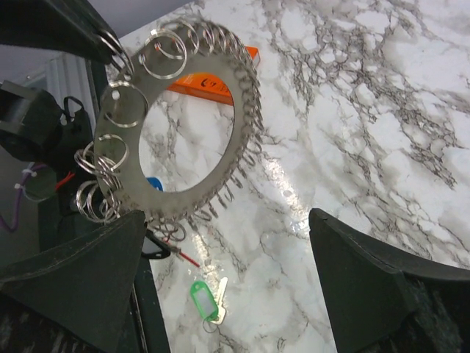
### What gripper opening do I need for the green plastic tag in millimetres?
Approx. 24mm.

### How long is the green plastic tag in actual size in millimetres?
Approx. 49mm.

### Looking at this photo, what's the depth of the green plastic tag in millimetres?
Approx. 349mm.

